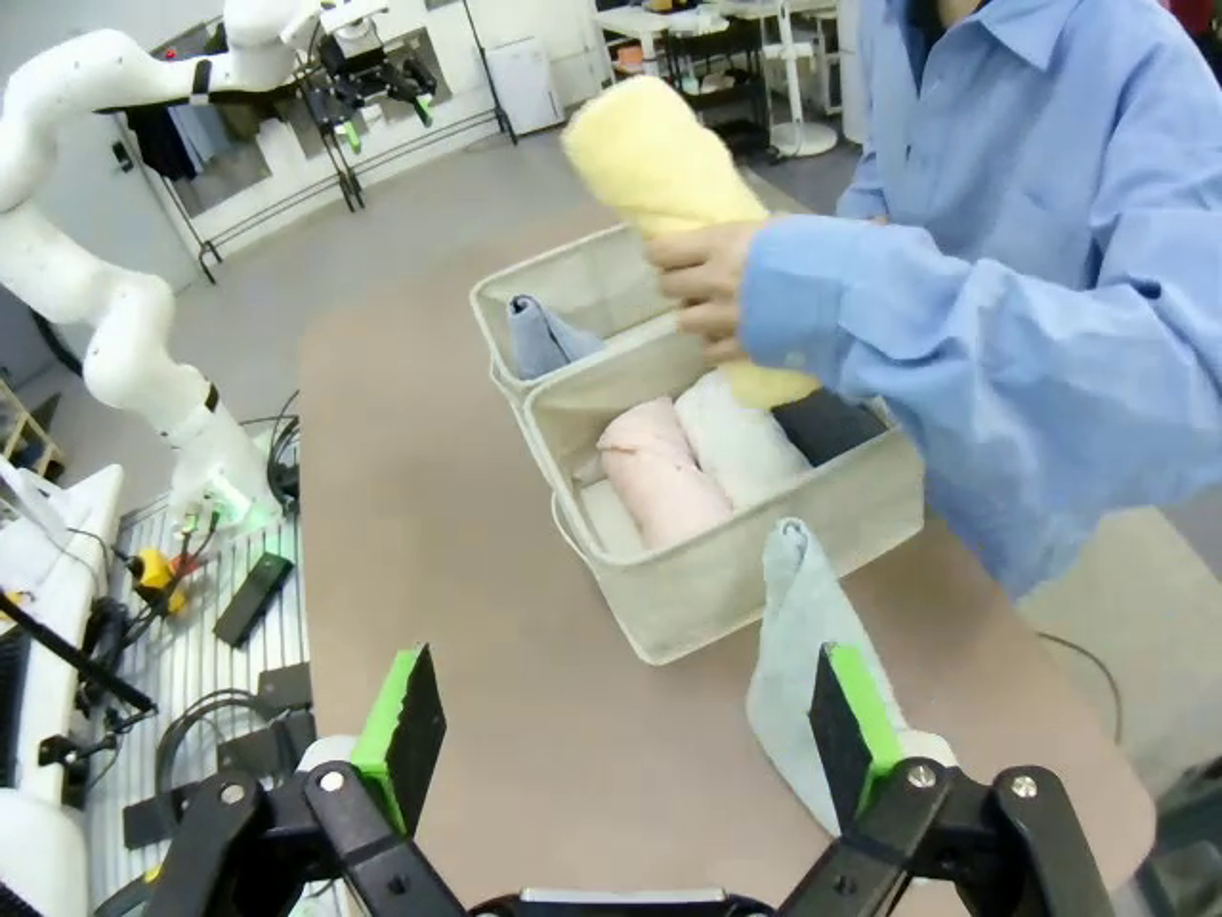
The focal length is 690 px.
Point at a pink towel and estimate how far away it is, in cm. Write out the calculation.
Position in the image: (673, 501)
Edges: (621, 497), (694, 455)
Apparent size = sqrt((694 - 621)**2 + (497 - 455)**2) = 84 px
True size ~ 7.2 cm
Distance from the camera = focal length * true size / apparent size = 690 * 7.2 / 84 = 59.1 cm
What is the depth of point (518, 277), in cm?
75.8
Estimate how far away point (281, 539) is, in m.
0.960
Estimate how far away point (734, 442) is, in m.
0.578
